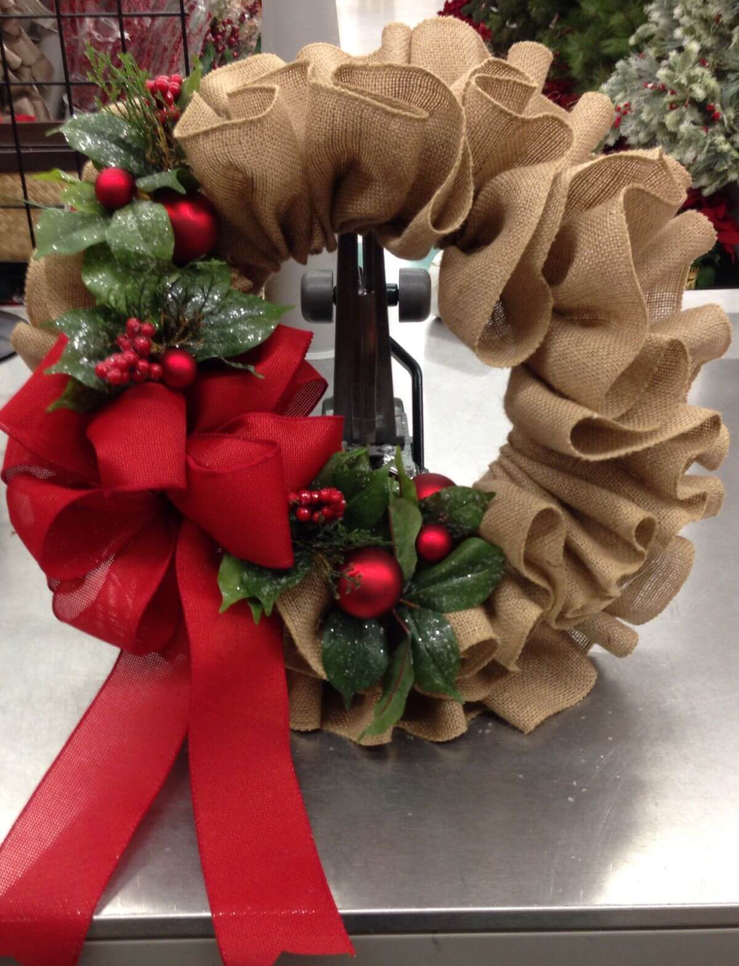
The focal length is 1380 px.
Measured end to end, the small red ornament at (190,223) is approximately 5 centimetres.
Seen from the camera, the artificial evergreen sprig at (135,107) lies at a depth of 95 centimetres.
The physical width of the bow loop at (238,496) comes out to 7 centimetres.
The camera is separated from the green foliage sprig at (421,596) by 97 centimetres.
